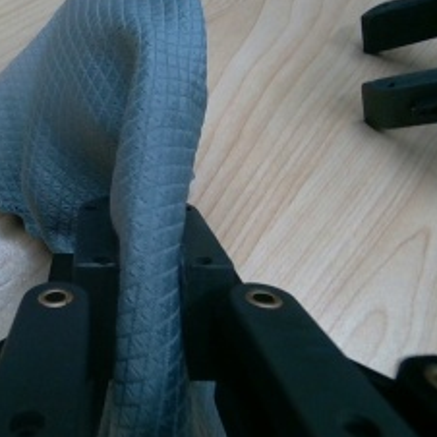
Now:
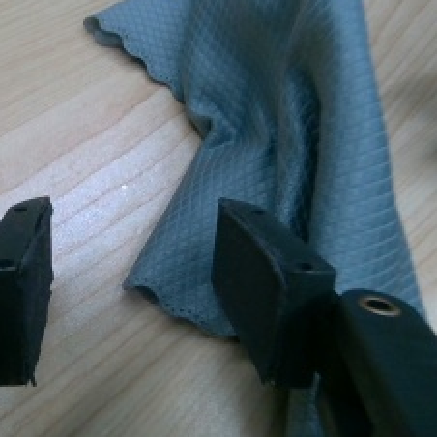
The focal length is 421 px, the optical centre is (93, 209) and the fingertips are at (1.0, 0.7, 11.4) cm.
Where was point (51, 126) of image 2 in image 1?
out of view
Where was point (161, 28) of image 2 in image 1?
[1, 145]
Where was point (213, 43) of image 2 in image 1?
[60, 159]
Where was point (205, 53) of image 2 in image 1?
[52, 171]
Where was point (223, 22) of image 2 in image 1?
[64, 131]
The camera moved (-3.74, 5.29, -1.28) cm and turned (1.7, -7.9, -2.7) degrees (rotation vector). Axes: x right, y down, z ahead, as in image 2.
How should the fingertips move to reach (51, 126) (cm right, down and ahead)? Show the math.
Same point in image 1: out of view, so can't triangulate
Depth ≈ 14.5 cm
Right of the camera = (x − centre x) × depth / focal length = (51 − 93) × 14.5 / 421 = -1.4 cm
Down from the camera = (y − centre y) × depth / focal length = (126 − 209) × 14.5 / 421 = -2.9 cm
Offset = (right, down, depth) − fingertips = (-1.4, -2.9, 14.5) − (1.0, 0.7, 11.4) = (-2.4, -3.6, 3.1) cm
Between the fingers? no
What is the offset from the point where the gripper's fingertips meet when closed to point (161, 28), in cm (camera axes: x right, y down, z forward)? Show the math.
Same point in image 1: (1, 145)
Lens distortion: small
Corrected for the turn = (1, 145) rotated by (-1.7, 7.9, 2.7) degrees = (63, 156)
Shift in y = 156 − 28 = 128 px
Pixels from centre = 156 − 209 = -53 px
Depth = (focal length × move down − pixels from centre × move ahead) / shift = (421 × 5.29 − (-53) × (-1.28)) / 128 = (2227.09 − 67.84) / 128 = 2159.25 / 128 = 16.9 cm
Right of the camera = (x − centre x) × depth / focal length = (161 − 93) × 16.9 / 421 = 2.7 cm
Down from the camera = (y − centre y) × depth / focal length = (28 − 209) × 16.9 / 421 = -7.3 cm
Offset = (right, down, depth) − fingertips = (2.7, -7.3, 16.9) − (1.0, 0.7, 11.4) = (1.7, -8.0, 5.5) cm
Between the fingers? no
